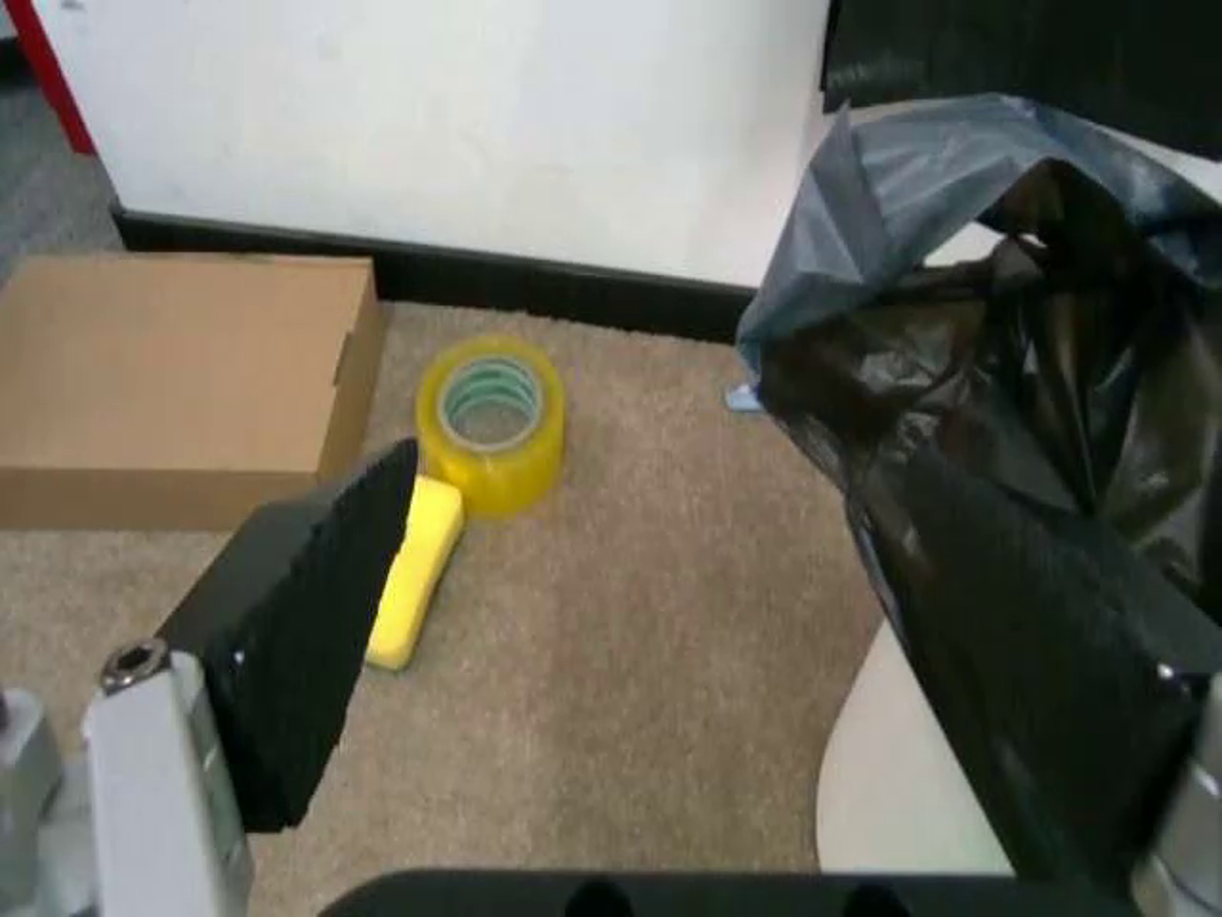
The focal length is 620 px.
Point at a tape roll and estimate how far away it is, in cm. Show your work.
Position in the image: (503, 469)
Opposite edges: (417, 426), (562, 426)
Span in the image = 562 - 417 = 145 px
Real span ~ 11.5 cm
Depth = focal length * real span / span in the image = 620 * 11.5 / 145 = 49.2 cm
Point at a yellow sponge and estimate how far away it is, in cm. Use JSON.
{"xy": [434, 514], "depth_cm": 45.7}
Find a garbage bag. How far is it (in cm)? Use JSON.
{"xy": [1135, 65], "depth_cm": 42.0}
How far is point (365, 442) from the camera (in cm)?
53.1
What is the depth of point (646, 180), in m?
0.529
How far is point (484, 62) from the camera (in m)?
0.485
